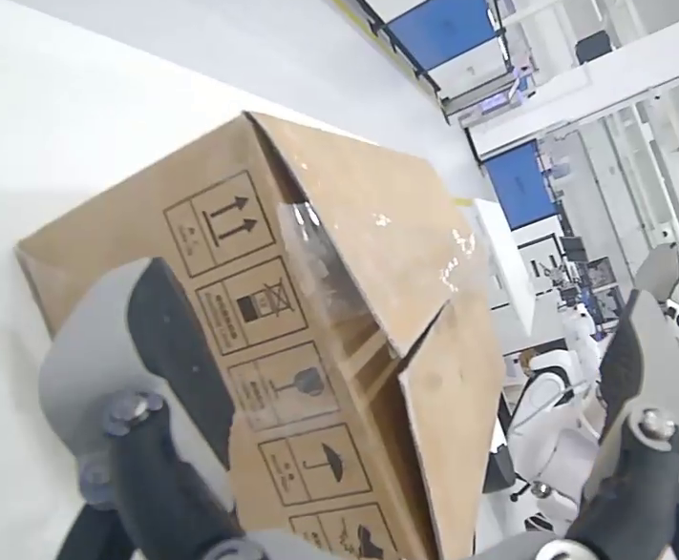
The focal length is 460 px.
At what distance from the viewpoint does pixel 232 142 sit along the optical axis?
191 mm

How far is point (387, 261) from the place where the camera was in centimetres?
22.3

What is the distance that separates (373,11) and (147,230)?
4.239 m

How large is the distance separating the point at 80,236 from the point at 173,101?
0.217 m

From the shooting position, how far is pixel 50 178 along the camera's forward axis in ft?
0.947

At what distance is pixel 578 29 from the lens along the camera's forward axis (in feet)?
22.843

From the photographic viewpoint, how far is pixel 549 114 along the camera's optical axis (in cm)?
678.9

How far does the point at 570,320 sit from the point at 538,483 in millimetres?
1589

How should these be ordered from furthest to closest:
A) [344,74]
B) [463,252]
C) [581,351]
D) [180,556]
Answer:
[344,74], [581,351], [463,252], [180,556]

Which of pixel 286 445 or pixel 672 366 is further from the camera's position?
pixel 286 445

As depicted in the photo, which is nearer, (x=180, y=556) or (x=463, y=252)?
(x=180, y=556)

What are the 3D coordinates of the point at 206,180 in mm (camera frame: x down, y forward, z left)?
(-42, 199, 56)

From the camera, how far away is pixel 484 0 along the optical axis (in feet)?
13.273

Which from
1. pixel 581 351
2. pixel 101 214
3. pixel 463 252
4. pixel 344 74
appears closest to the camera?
pixel 101 214

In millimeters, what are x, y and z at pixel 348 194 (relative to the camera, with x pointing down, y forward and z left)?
(-42, 225, -5)

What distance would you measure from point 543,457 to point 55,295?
0.412 metres

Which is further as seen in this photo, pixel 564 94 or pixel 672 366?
pixel 564 94

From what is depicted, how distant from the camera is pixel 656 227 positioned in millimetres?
7521

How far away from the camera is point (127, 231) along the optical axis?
0.223m

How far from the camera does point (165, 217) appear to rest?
21.2 centimetres

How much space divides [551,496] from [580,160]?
905.3cm

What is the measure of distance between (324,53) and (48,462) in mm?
2905

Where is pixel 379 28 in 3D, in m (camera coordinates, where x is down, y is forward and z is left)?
(-2.303, 4.072, -0.356)
